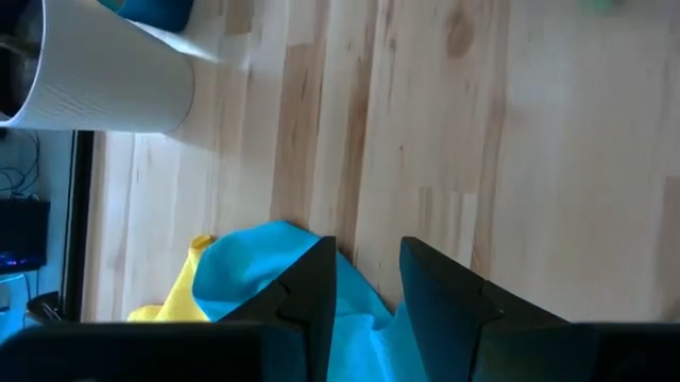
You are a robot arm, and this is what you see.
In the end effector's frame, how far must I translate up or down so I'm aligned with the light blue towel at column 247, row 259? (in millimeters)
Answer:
106 down
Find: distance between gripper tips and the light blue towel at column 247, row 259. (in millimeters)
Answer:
226
